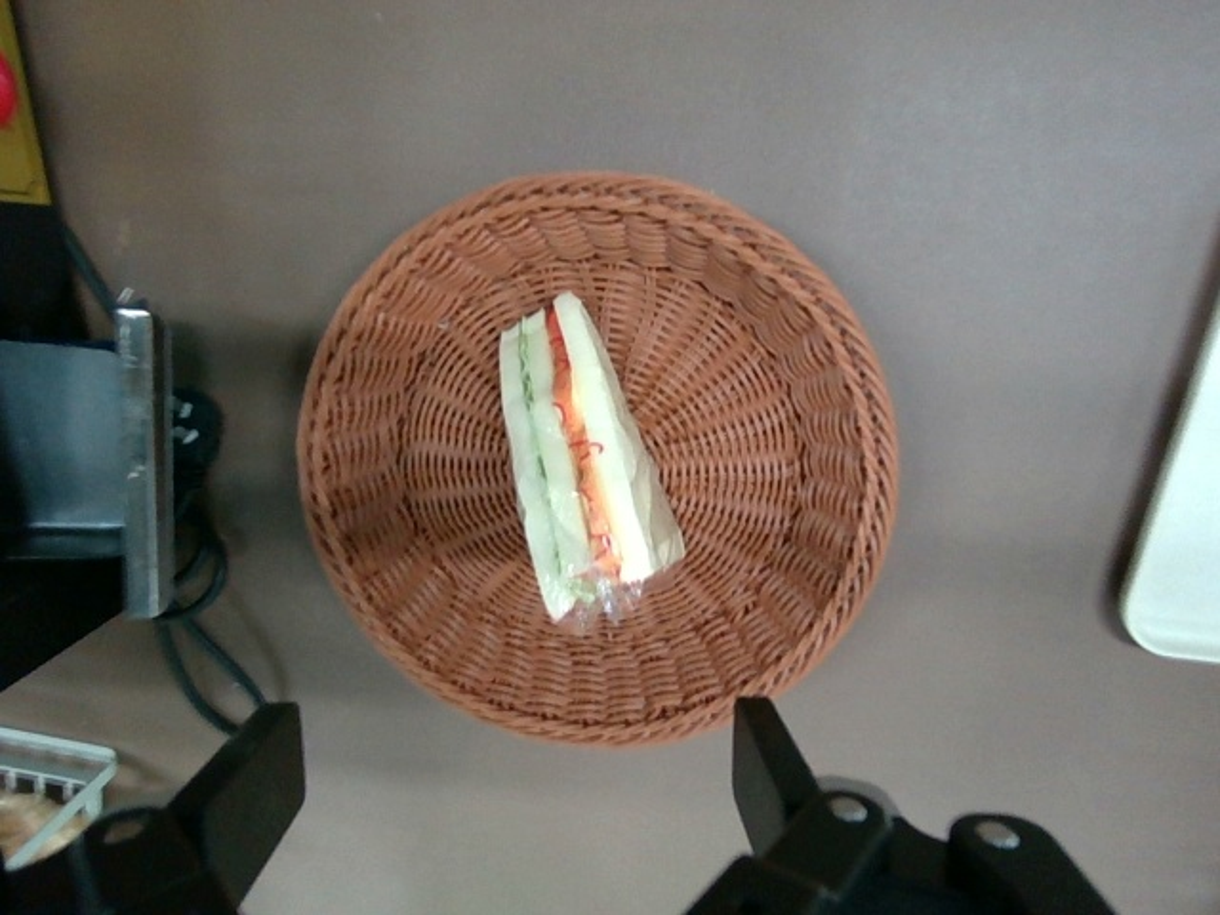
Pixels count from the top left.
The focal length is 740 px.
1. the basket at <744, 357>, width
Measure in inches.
around 11.4 in
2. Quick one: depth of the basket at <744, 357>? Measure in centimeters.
around 37.9 cm
